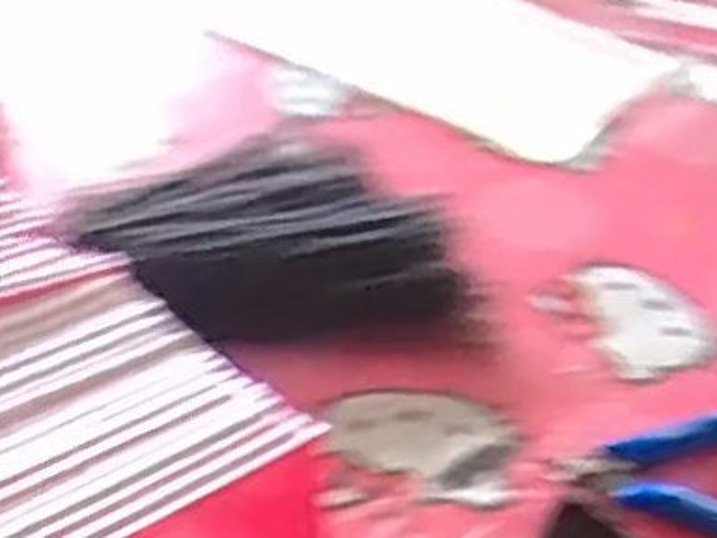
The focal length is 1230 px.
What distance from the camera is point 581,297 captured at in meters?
0.594

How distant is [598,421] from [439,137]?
0.213 m

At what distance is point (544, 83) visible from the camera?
954 millimetres

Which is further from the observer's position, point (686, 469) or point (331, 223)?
point (331, 223)

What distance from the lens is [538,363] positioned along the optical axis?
558mm

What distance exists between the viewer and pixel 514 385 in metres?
0.541

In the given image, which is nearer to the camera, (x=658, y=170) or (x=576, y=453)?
(x=576, y=453)

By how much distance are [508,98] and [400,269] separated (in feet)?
1.566

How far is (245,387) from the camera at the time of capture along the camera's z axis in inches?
16.14

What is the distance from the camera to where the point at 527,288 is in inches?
23.31

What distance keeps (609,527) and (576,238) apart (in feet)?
0.687

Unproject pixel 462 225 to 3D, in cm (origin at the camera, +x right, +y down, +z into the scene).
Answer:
(5.0, -2.1, 59.3)

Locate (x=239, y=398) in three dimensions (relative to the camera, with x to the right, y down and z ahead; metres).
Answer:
(-0.039, 0.043, 0.407)

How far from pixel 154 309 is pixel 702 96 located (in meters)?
0.473

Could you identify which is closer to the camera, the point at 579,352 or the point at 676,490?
the point at 676,490

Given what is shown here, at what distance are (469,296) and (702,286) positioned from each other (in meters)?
0.128

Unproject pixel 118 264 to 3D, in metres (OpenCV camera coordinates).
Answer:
(-0.089, -0.002, 0.453)

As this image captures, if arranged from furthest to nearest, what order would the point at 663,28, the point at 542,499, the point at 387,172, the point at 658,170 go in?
1. the point at 663,28
2. the point at 658,170
3. the point at 387,172
4. the point at 542,499

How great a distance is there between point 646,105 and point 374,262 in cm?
26.7

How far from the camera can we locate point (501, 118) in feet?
3.401

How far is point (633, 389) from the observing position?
553 mm

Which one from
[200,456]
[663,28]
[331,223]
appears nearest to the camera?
[200,456]

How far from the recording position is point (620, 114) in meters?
0.734
